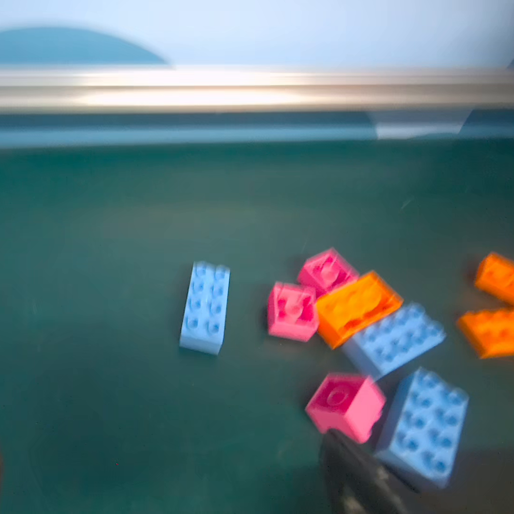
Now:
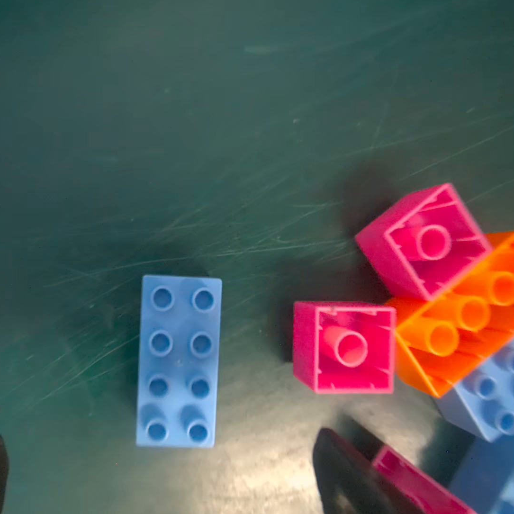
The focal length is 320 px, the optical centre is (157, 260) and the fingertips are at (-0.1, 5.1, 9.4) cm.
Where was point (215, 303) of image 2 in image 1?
[225, 278]
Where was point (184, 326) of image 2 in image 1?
[211, 283]
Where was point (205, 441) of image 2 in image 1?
[217, 334]
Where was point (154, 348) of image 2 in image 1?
[196, 289]
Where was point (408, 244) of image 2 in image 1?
[316, 272]
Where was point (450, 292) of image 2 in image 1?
[339, 292]
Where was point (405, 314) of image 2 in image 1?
[318, 298]
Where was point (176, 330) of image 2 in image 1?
[208, 284]
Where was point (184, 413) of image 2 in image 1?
[208, 320]
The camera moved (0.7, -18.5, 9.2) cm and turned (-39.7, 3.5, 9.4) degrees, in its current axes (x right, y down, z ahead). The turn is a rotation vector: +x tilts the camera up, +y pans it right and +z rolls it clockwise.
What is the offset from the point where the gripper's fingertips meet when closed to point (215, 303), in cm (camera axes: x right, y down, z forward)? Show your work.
Match in image 1: (225, 278)
Lens distortion: small
Corrected for the turn = (225, 278) rotated by (39.7, -3.5, -9.4) degrees = (199, 12)
Parallax in y = 12 - 303 = -291 px
Pixels from centre = 12 - 260 = -248 px
Depth = (focal length * move down - pixels from centre * move ahead) / parallax = (320 * (-18.5) - (-248) * 9.2) / (-291) = (-5920 - (-2281.6)) / (-291) = -3638.4 / (-291) = 12.5 cm
Right of the camera = (x - centre x) * depth / focal length = (215 - 157) * 12.5 / 320 = 2.3 cm
Down from the camera = (y - centre y) * depth / focal length = (303 - 260) * 12.5 / 320 = 1.7 cm
Offset = (right, down, depth) - fingertips = (2.3, 1.7, 12.5) - (-0.1, 5.1, 9.4) = (2.4, -3.4, 3.1) cm
Is that point where the fingertips would close? no
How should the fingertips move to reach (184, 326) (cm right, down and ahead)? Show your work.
Match in image 1: (211, 283)
Lens distortion: small
Corrected for the turn = (211, 283) rotated by (39.7, -3.5, -9.4) degrees = (183, 22)
Parallax in y = 22 - 326 = -304 px
Pixels from centre = 22 - 260 = -238 px
Depth = (focal length * move down - pixels from centre * move ahead) / parallax = (320 * (-18.5) - (-238) * 9.2) / (-304) = (-5920 - (-2189.6)) / (-304) = -3730.4 / (-304) = 12.3 cm
Right of the camera: about 1.1 cm
Down from the camera: about 2.4 cm
Offset = (right, down, depth) - fingertips = (1.1, 2.4, 12.3) - (-0.1, 5.1, 9.4) = (1.2, -2.7, 2.9) cm
Is that point where the fingertips would close? no
